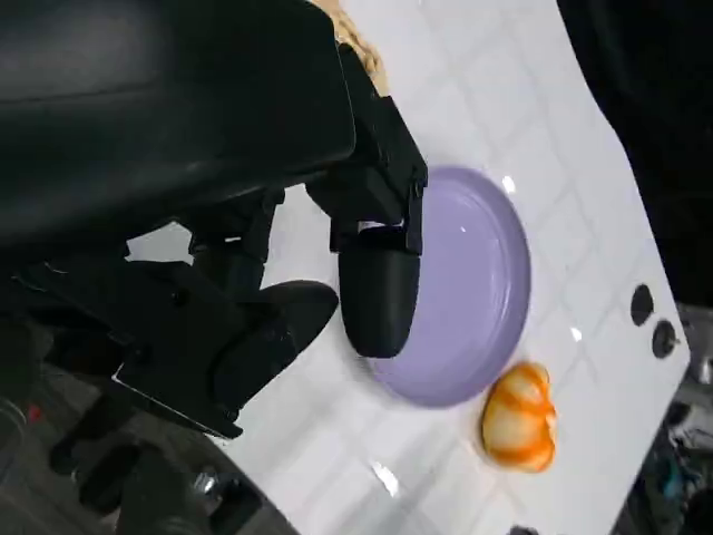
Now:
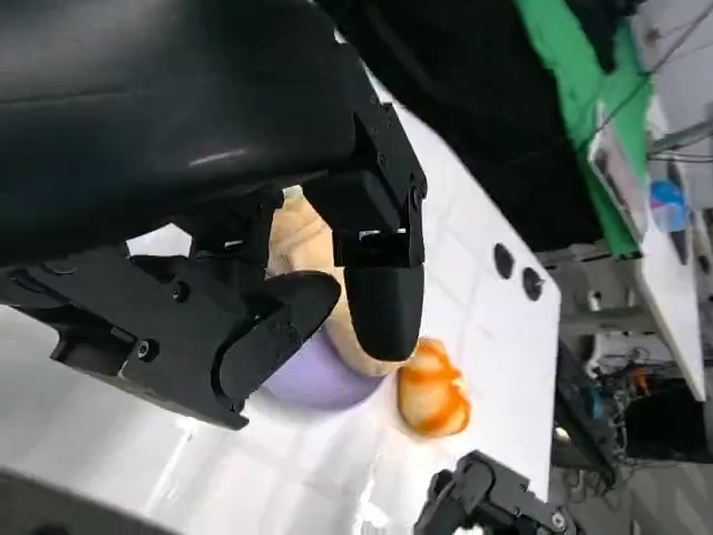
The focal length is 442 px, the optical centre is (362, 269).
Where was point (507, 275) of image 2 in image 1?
[639, 322]
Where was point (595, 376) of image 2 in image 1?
[676, 445]
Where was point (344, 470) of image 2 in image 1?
[409, 469]
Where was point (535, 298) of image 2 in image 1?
[662, 354]
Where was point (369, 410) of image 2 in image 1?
[452, 418]
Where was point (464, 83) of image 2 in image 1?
[665, 89]
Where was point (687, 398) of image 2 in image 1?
out of view
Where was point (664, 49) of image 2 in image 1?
out of view
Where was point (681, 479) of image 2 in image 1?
out of view
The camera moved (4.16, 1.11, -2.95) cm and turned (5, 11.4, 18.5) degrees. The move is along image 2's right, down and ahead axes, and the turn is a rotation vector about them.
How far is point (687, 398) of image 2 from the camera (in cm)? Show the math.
In image 1: out of view, so can't triangulate
Depth: about 196.5 cm
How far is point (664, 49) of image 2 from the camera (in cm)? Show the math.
In image 1: out of view, so can't triangulate
Depth: about 153.9 cm
